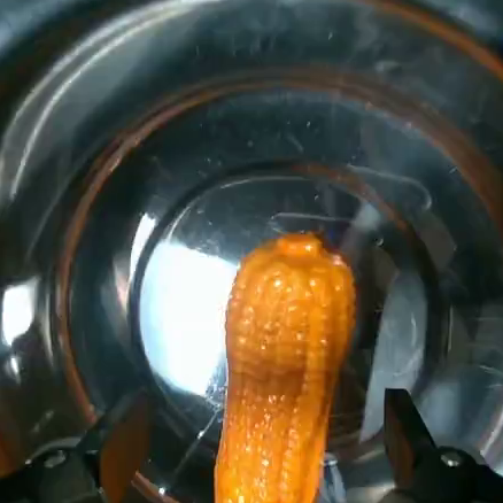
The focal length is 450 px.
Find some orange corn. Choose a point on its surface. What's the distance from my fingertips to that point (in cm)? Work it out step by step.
Where the fingertips would meet: pixel (268, 396), depth ≈ 15.6 cm
Orange corn: pixel (289, 307), depth ≈ 15.3 cm
Forward = object depth - fingertip depth = 15.3 - 15.6 = -0.3 cm
Right of the fingertips ≈ 0.7 cm
Down from the fingertips ≈ -3.2 cm
Distance = sqrt(forward^2 + right^2 + down^2) = sqrt((-0.3)^2 + 0.7^2 + (-3.2)^2) = 3.3 cm
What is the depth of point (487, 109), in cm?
17.8
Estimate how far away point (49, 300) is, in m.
0.20
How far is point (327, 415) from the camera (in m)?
0.17
